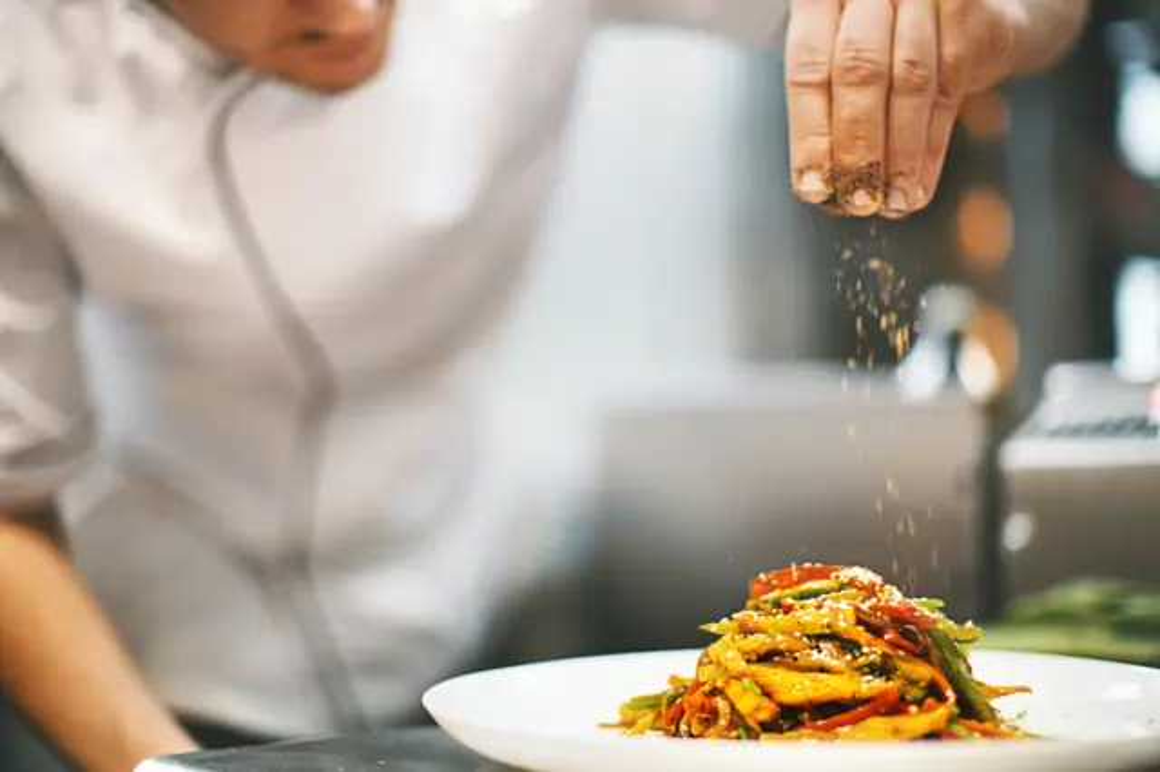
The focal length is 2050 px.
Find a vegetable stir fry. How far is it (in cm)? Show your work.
Location: (829, 667)
Edges: (622, 707), (1024, 689)
Size in pixels = sqrt((1024 - 622)**2 + (707 - 689)**2) = 402 px
True size ~ 14.0 cm
Distance from the camera = focal length * true size / size in pixels = 2050 * 14.0 / 402 = 71.4 cm
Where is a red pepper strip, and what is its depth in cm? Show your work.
Location: (856, 713)
Edges: (802, 729), (898, 698)
Size in pixels = sqrt((898 - 802)**2 + (729 - 698)**2) = 101 px
True size ~ 3.4 cm
Distance from the camera = focal length * true size / size in pixels = 2050 * 3.4 / 101 = 69.0 cm
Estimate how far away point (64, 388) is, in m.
1.00
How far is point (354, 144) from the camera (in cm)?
105.1
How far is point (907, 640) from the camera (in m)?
0.72
